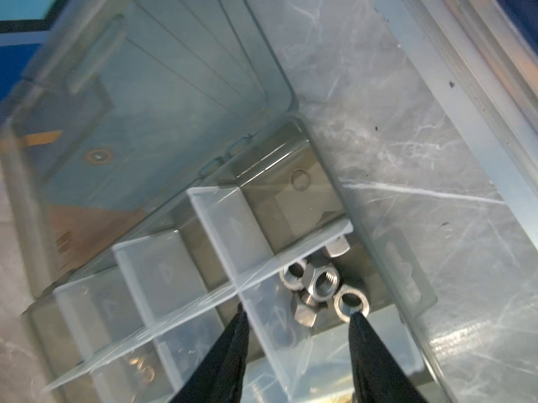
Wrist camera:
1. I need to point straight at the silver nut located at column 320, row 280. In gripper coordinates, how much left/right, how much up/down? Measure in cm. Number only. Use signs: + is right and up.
[1.4, -3.2]
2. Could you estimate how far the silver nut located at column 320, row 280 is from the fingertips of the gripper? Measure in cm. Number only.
6.5
